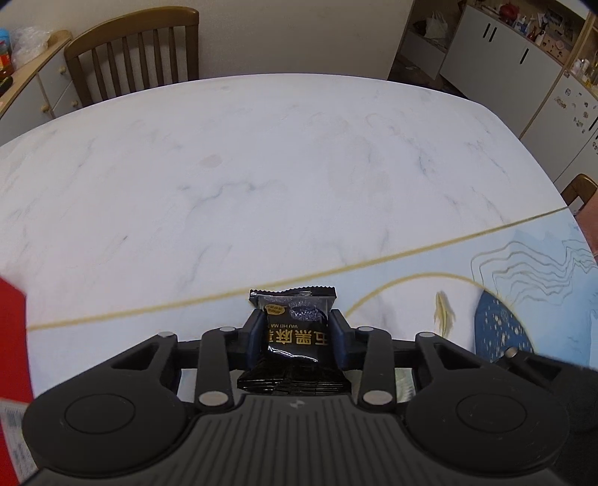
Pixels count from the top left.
(1) Next: the spot at 71,203 or the spot at 129,295, which is closer to the camera?
Solution: The spot at 129,295 is closer to the camera.
(2) Tell me which of the spot at 454,241 and the spot at 147,311 is more distant from the lens.
Solution: The spot at 454,241, by depth.
(3) Could you estimate how far the spot at 331,380 is from the camera?
Solution: 0.121 metres from the camera.
(4) Is distance camera to the spot at 459,45 smaller than 3 metres?
Solution: yes
(5) Find the distance between the spot at 438,330 and the camera.
Solution: About 0.189 metres.
